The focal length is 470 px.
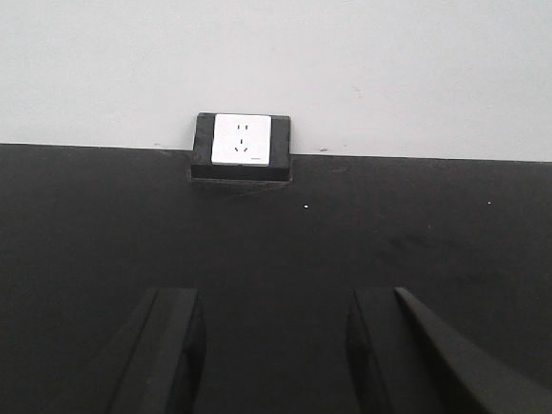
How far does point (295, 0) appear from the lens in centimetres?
63.8

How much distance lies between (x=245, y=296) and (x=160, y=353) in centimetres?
42.0

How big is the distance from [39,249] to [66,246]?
0.029 metres

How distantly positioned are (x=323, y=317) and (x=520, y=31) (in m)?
0.493

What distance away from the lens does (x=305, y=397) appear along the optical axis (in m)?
0.410

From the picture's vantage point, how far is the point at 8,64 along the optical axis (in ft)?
2.283

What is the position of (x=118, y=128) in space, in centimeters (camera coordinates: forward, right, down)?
(75.6, -25.4, -12.6)

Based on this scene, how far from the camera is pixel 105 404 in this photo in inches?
2.99

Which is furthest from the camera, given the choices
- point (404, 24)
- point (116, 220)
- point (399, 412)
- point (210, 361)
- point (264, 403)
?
point (404, 24)

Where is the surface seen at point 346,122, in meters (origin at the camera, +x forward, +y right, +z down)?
(0.741, 0.112, -0.134)

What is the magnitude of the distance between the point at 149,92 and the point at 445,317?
1.711ft

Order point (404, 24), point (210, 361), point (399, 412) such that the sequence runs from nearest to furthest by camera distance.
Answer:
point (399, 412) < point (210, 361) < point (404, 24)

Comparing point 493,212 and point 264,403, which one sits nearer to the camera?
point 264,403

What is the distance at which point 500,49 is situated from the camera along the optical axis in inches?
26.41

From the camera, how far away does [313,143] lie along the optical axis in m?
0.764

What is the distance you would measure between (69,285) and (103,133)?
327 mm

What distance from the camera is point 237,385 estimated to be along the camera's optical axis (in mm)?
417

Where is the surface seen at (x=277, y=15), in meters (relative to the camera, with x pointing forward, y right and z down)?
(0.650, 0.002, -0.266)

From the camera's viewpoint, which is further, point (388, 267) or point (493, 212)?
point (493, 212)

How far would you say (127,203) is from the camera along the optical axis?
64.1 centimetres

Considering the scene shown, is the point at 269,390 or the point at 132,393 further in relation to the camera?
the point at 269,390

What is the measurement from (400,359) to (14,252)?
1.855 feet

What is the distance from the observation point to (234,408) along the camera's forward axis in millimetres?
399
